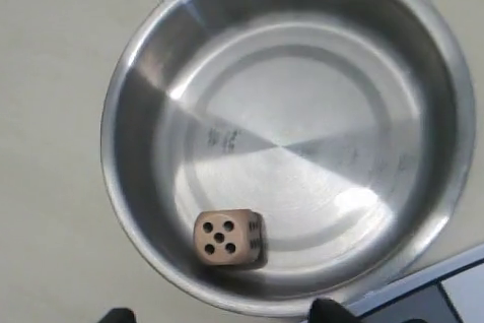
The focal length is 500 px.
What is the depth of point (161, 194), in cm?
29.2
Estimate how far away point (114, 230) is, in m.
0.312
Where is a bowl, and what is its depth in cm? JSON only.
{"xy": [321, 116], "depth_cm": 27.7}
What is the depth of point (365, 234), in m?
0.263
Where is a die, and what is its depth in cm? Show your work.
Position in the image: (226, 234)
Opposite edges: (193, 239), (260, 236)
Size in pixels = √((260 - 193)² + (239 - 236)²) = 67 px
Real size ≈ 3.7 cm
Distance = focal length · real size / size in pixels = 500 · 3.7 / 67 = 27.6 cm
